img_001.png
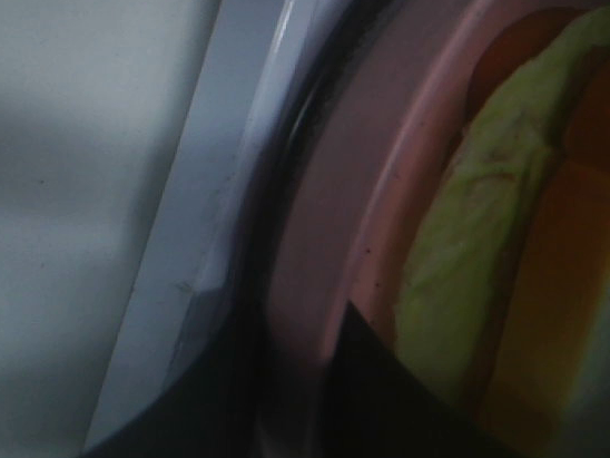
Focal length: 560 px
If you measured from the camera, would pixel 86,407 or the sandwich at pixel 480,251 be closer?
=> the sandwich at pixel 480,251
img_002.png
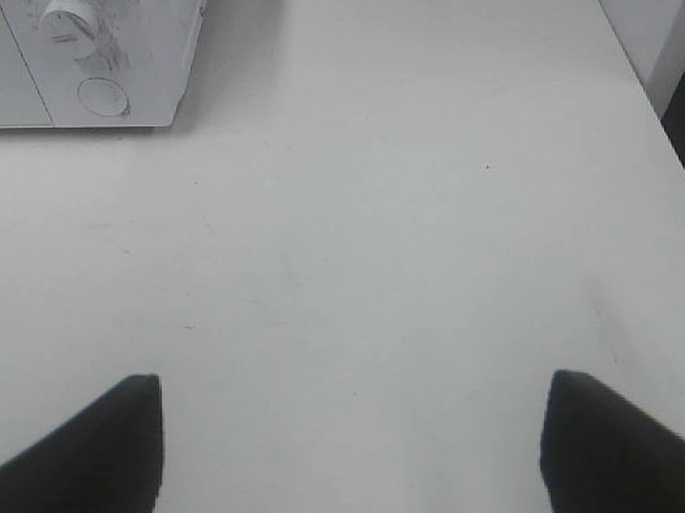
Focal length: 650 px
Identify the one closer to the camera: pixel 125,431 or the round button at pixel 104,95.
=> pixel 125,431
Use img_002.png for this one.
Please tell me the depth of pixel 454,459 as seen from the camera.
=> 358mm
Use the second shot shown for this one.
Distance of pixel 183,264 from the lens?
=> 448mm
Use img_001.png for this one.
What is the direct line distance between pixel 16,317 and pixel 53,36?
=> 76mm
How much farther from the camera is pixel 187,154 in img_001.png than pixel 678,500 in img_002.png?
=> 56mm
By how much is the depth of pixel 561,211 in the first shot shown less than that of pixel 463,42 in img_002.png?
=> 480mm
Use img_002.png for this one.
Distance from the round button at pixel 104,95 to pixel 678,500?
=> 492mm
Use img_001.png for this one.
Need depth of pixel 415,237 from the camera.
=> 137mm
